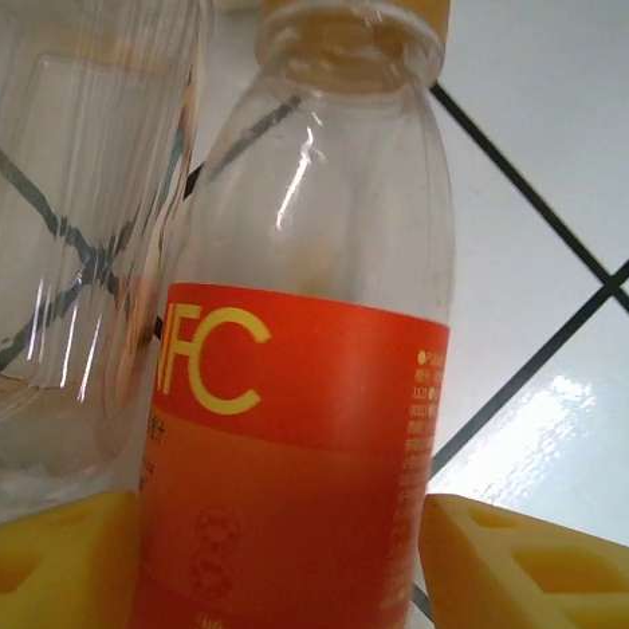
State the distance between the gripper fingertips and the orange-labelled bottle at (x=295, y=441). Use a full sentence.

The gap between the jaw tips and the orange-labelled bottle at (x=295, y=441) is about 2.2 centimetres.

